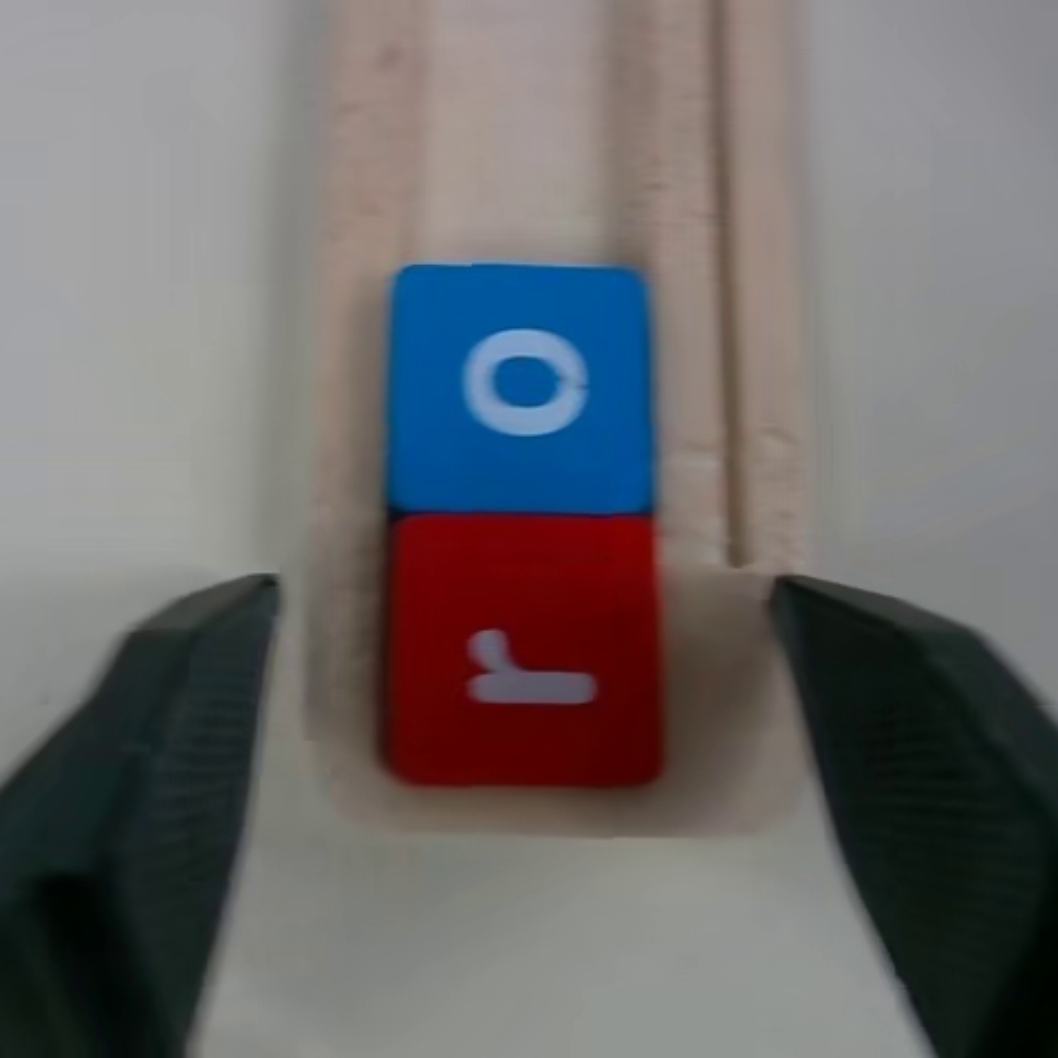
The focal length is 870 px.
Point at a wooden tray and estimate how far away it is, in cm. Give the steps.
Position in the image: (508, 131)
Endpoints: (318, 416), (799, 416)
Size in pixels = 799 - 318 = 481 px
Actual size ≈ 6.1 cm
Depth = focal length × actual size / size in pixels = 870 × 6.1 / 481 = 11.0 cm
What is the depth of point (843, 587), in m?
0.10
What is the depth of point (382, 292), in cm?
11.2
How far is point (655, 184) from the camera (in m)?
0.12
